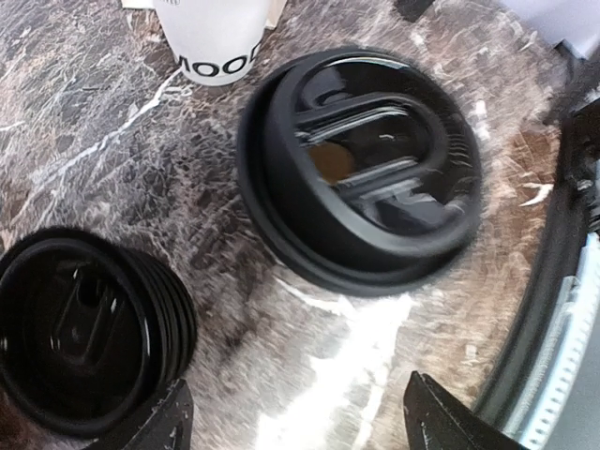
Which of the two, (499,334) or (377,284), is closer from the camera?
(377,284)

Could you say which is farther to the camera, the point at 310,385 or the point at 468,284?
the point at 468,284

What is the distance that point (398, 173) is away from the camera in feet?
0.275

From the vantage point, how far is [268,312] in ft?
0.633

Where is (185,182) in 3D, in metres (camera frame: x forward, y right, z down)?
(0.202, -0.070, -0.029)

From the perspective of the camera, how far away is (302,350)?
0.191 meters

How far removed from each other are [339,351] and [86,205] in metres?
0.195

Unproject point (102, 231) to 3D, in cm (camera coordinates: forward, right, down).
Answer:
(18.7, -12.5, 0.3)

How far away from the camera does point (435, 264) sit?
0.287 feet

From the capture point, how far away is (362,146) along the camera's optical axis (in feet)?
0.291

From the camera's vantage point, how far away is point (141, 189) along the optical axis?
0.197 metres

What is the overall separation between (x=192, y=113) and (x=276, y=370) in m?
0.182

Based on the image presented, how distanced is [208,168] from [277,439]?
0.183 m

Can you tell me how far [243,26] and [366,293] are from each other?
0.548ft

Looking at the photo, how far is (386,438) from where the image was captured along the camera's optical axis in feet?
0.604

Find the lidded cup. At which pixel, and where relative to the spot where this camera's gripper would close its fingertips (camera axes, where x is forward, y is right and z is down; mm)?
[360, 169], offset (-8, 16, -69)

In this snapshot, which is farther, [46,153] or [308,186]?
[46,153]

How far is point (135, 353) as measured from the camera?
115 mm
